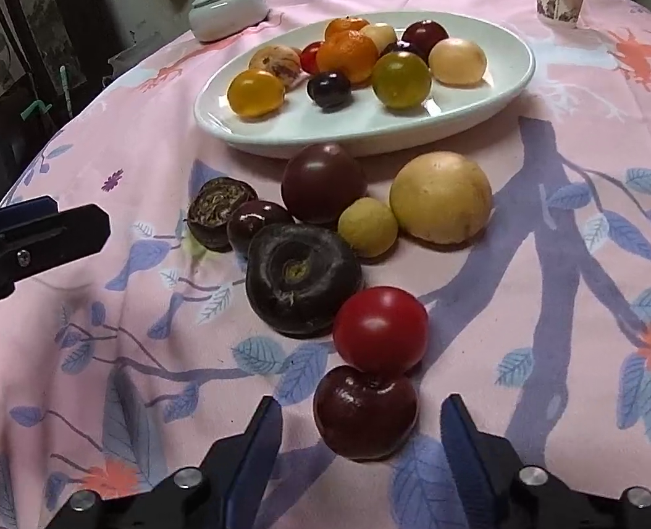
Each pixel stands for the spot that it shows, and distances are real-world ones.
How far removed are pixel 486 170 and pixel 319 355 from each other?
13.1cm

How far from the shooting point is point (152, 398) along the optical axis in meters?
0.146

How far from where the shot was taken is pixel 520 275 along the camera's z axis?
0.472 feet

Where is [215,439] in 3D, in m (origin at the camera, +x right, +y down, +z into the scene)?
(-0.043, 0.064, 0.128)

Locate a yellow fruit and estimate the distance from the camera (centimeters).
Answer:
(440, 196), 14.8 centimeters

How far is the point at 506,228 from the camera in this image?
0.531ft

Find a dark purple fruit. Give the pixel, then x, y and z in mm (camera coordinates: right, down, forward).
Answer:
(304, 277), at (-8, 5, 142)

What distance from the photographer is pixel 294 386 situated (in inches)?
5.42

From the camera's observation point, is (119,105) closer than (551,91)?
No

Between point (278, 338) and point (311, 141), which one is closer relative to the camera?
point (278, 338)

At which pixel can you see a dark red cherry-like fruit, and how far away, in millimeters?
(365, 413), 105 millimeters

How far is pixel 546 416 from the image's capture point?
0.346 feet

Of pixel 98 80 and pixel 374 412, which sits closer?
pixel 374 412

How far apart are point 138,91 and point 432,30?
1.352 feet

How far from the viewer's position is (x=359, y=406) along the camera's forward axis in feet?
0.347

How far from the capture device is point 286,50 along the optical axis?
274 mm

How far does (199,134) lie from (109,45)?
64.78 inches

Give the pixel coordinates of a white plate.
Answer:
(497, 84)

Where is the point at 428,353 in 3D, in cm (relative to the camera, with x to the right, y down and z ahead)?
(3.8, 3.2, 13.3)

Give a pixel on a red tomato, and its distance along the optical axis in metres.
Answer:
(381, 329), 0.119 metres

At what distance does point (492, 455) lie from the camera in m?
0.077

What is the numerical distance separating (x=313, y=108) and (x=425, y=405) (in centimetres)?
22.0
